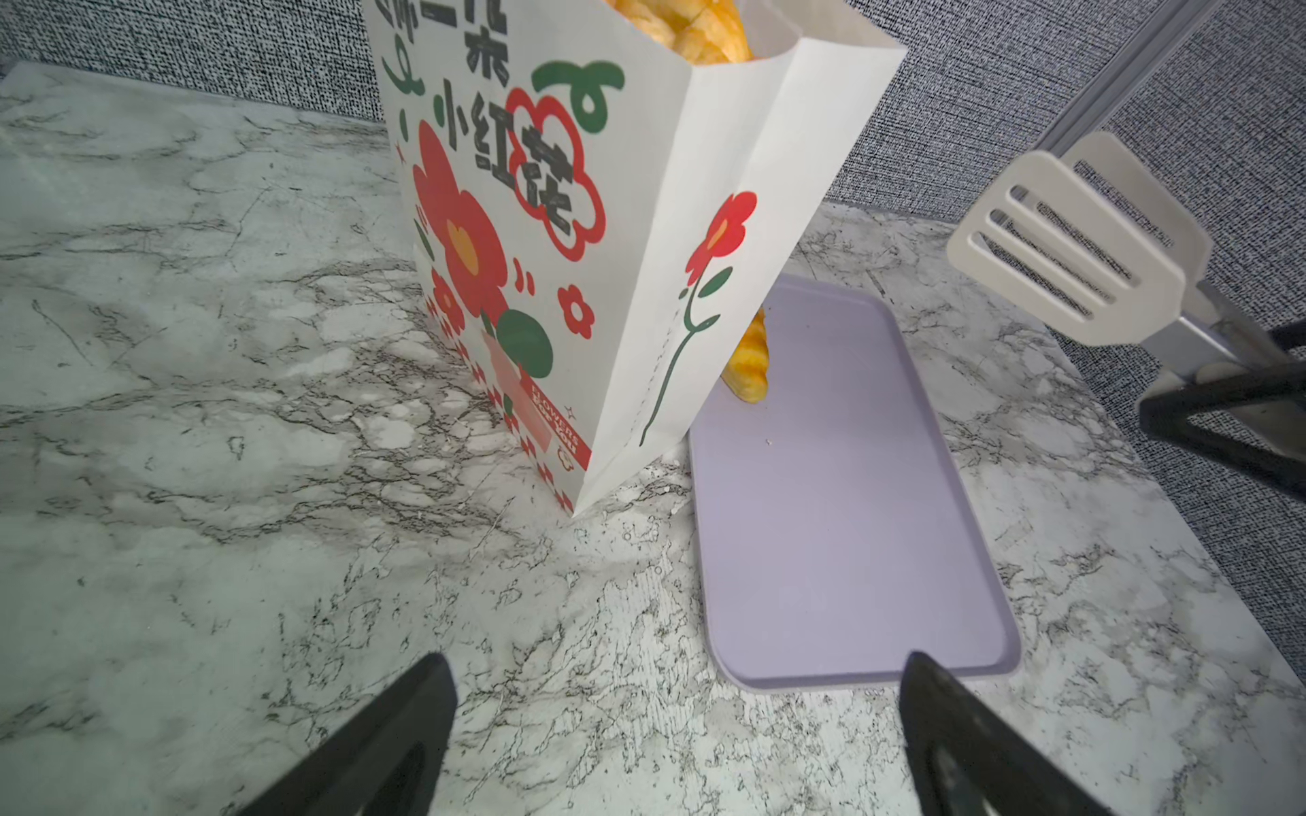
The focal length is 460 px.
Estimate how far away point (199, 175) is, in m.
0.36
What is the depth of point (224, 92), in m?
0.43
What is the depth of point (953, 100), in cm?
61.6
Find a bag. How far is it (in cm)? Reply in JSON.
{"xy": [551, 296], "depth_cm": 19.8}
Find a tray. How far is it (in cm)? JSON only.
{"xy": [847, 529], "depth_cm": 37.8}
